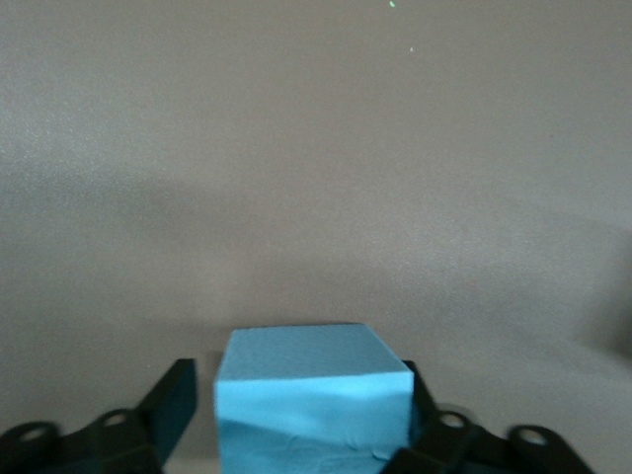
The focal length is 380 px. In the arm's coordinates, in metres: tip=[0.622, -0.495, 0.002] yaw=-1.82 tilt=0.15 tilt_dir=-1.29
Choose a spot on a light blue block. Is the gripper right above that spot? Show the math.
Light blue block: at (314, 399)
Where the gripper would land: (295, 385)
Error right in the picture ≈ 0.003 m
Error up in the picture ≈ 0.017 m (measured parallel to the ground, though from here the point appears below the landing spot)
Picture right, in the arm's axes = (cos(yaw), sin(yaw)) = (cos(-1.82), sin(-1.82)) = (-0.247, -0.969)
Picture up, in the arm's axes = (-sin(yaw), cos(yaw)) = (0.969, -0.247)
Move = error right × picture right + error up × picture up = 0.003 × (-0.247, -0.969) + 0.017 × (0.969, -0.247) = (0.016, -0.007) m
New position = tip + move = (0.622, -0.495) + (0.016, -0.007) = (0.638, -0.502) m
Distance to move = √(0.016² + (-0.007)²) = 0.017 m
Lined up (within 0.02 m)? 0.017 < 0.02, so yes
